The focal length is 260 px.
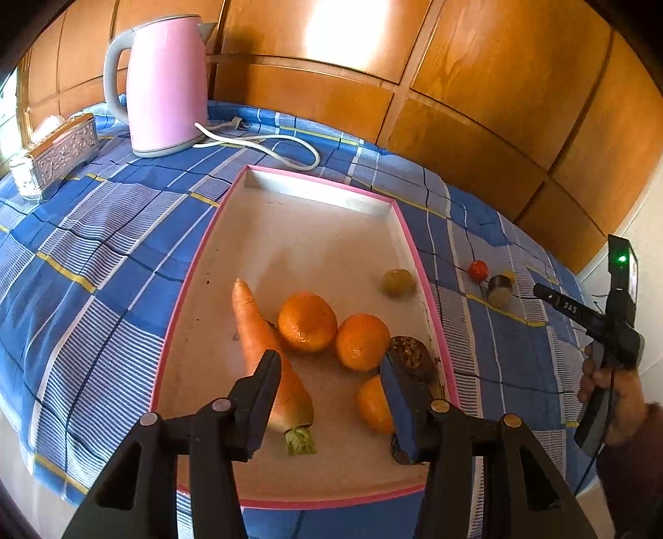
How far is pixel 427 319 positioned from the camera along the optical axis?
203mm

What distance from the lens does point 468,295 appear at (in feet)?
0.905

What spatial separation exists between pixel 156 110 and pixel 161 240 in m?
0.240

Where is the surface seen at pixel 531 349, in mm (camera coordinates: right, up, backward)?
(266, -80, -249)

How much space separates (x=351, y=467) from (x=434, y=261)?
0.247m

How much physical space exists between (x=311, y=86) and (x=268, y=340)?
47.0cm

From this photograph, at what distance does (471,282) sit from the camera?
0.970ft

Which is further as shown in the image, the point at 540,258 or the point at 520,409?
the point at 540,258

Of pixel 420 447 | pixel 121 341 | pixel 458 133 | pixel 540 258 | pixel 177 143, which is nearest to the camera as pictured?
pixel 420 447

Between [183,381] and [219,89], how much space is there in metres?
0.550

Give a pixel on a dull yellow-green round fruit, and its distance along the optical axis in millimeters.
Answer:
(398,282), 221 millimeters

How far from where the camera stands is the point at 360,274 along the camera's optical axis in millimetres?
237

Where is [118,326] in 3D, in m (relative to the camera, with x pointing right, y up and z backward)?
(-0.161, -0.029, -0.144)

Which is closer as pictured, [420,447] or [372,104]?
[420,447]

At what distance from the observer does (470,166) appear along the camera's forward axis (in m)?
0.433

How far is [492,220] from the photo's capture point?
0.414 m

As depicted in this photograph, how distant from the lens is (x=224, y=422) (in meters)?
0.067

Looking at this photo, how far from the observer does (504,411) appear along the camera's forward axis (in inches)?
7.14
